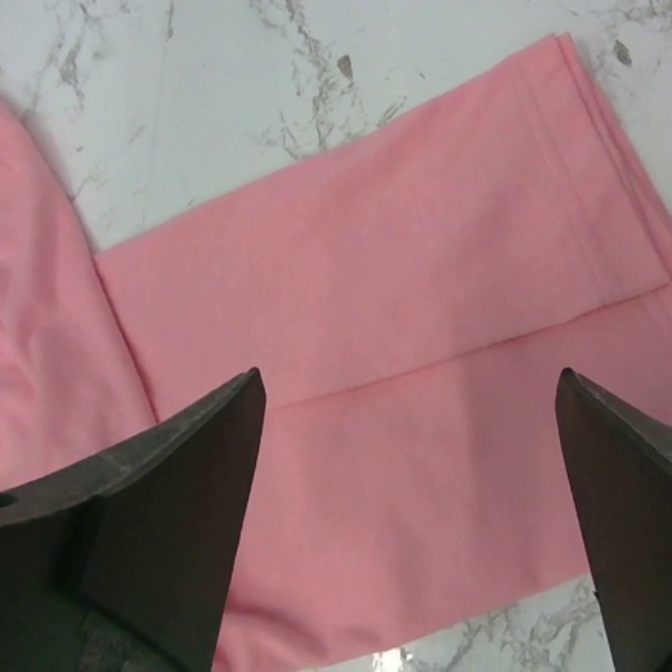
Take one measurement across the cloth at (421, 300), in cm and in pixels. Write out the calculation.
Actual span: about 19.9 cm
Endpoints: (360, 140), (533, 591)
Apparent span = sqrt((533 - 360)^2 + (591 - 140)^2) = 483 px
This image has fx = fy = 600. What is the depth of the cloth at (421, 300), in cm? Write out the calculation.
Depth = focal length * actual span / apparent span = 600 * 19.9 / 483 = 24.7 cm
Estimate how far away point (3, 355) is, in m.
0.31
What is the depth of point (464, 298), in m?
0.24
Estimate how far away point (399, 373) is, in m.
0.24
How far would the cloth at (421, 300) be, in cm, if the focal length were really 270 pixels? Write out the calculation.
Depth = focal length * actual span / apparent span = 270 * 19.9 / 483 = 11.1 cm
